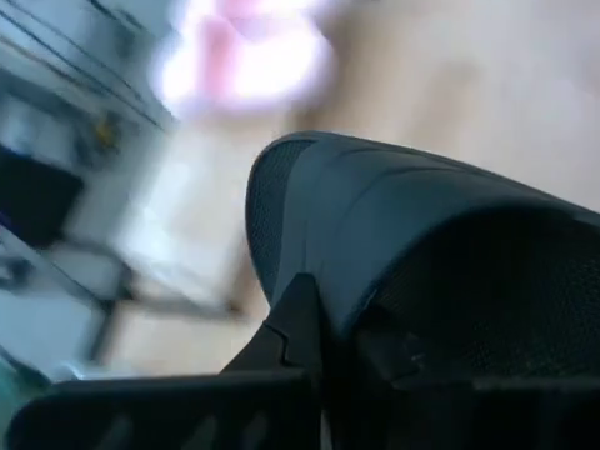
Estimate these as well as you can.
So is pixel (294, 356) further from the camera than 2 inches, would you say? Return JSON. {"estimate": true}
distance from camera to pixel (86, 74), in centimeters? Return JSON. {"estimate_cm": 252.9}
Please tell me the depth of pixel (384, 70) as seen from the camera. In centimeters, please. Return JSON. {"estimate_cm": 41.9}
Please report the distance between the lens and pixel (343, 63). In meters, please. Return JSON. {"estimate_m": 0.452}
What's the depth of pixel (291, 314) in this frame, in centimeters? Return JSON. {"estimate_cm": 8.2}
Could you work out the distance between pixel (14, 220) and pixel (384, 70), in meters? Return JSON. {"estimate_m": 2.387}
